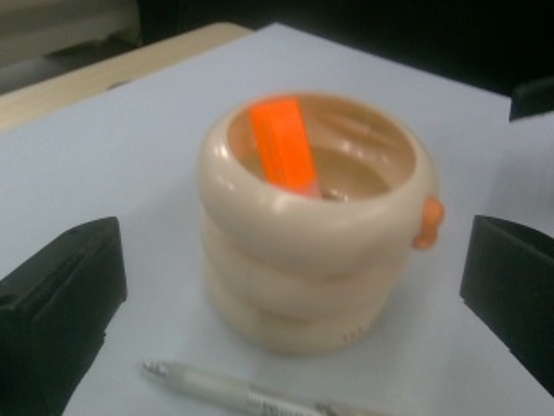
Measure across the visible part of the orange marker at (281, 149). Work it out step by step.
Physical span ≈ 2.3 cm
Edges: (259, 155), (308, 143)
Span in the image = √((308 - 259)² + (155 - 143)²) = 50 px
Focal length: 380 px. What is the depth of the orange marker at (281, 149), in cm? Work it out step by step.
Depth = focal length · physical span / span in the image = 380 · 2.3 / 50 = 17.5 cm
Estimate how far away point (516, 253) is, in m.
0.078
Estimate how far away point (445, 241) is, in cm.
25.4
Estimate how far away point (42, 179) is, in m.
0.270
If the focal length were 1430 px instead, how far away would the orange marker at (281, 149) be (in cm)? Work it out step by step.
Depth = focal length · physical span / span in the image = 1430 · 2.3 / 50 = 65.8 cm
